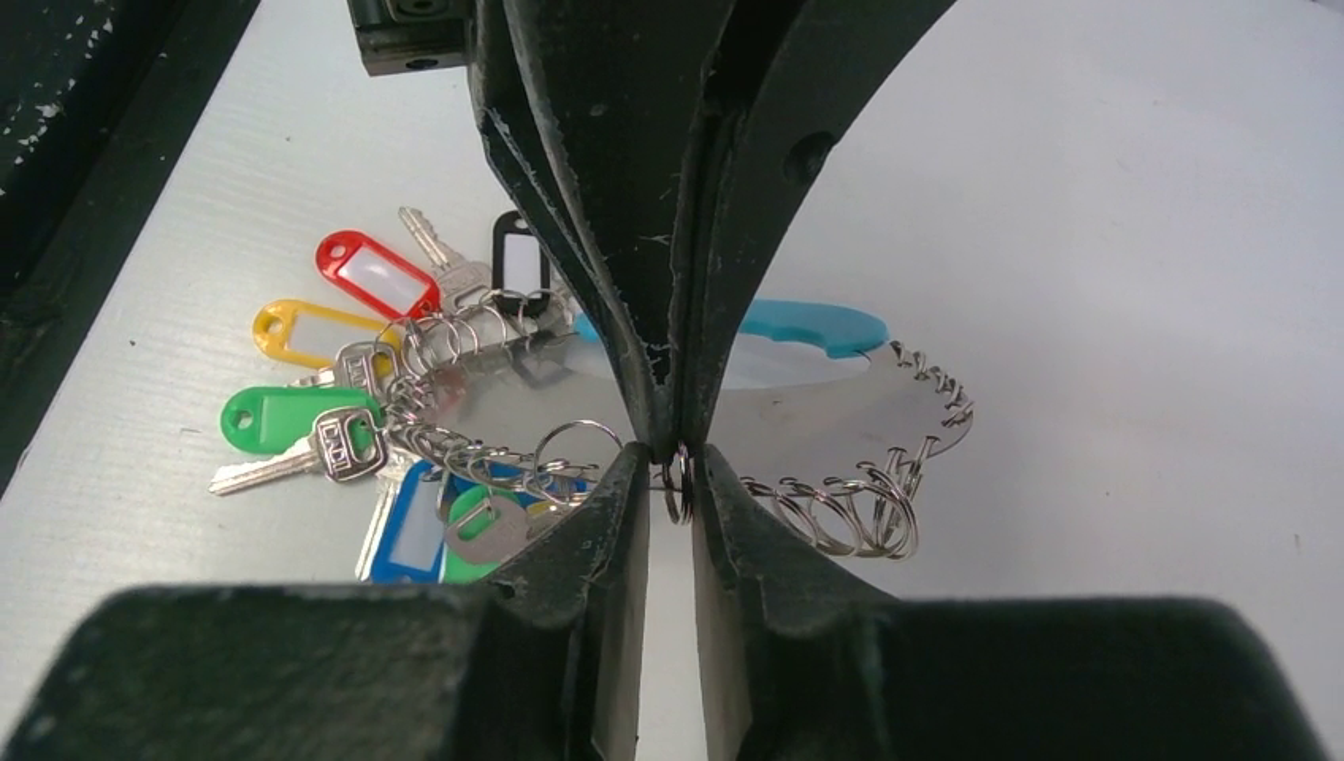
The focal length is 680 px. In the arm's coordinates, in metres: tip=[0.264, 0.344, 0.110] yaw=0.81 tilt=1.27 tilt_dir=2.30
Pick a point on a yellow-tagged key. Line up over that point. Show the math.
Yellow-tagged key: pixel (300, 332)
Spot straight below the gripper: (600, 532)
Error right in the image ≈ -0.109 m
Error up in the image ≈ 0.066 m
Image right, in the arm's axes = (cos(yaw), sin(yaw)) = (cos(0.81), sin(0.81)) = (0.689, 0.724)
Image up, in the arm's axes = (-sin(yaw), cos(yaw)) = (-0.724, 0.689)
Move = error right × image right + error up × image up = -0.109 × (0.689, 0.724) + 0.066 × (-0.724, 0.689) = (-0.123, -0.033) m
Target = tip + move = (0.264, 0.344) + (-0.123, -0.033) = (0.141, 0.311) m
Length of the move = √((-0.123)² + (-0.033)²) = 0.127 m
Already lined up (within 0.02 m)? 0.127 ≥ 0.02, so no
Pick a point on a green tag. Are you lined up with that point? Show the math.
Green tag: pixel (268, 416)
Spot straight below the gripper: (600, 532)
Error right in the image ≈ -0.113 m
Error up in the image ≈ 0.033 m
Image right, in the arm's axes = (cos(yaw), sin(yaw)) = (cos(0.81), sin(0.81)) = (0.689, 0.724)
Image up, in the arm's axes = (-sin(yaw), cos(yaw)) = (-0.724, 0.689)
Move = error right × image right + error up × image up = -0.113 × (0.689, 0.724) + 0.033 × (-0.724, 0.689) = (-0.102, -0.059) m
Target = tip + move = (0.264, 0.344) + (-0.102, -0.059) = (0.162, 0.285) m
Length of the move = √((-0.102)² + (-0.059)²) = 0.118 m
Lined up (within 0.02 m)? 0.118 ≥ 0.02, so no
